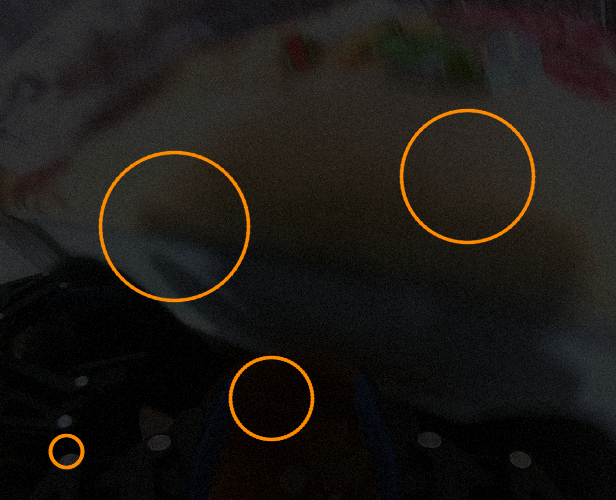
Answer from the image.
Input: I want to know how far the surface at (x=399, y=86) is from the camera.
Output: 0.213 m
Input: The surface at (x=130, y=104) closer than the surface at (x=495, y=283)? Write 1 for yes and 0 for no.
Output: 0
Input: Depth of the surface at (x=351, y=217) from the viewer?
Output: 0.159 m
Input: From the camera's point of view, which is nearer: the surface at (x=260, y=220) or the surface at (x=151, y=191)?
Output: the surface at (x=260, y=220)
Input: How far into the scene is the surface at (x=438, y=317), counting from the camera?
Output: 0.237 m
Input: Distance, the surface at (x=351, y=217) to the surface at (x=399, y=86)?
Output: 0.132 m
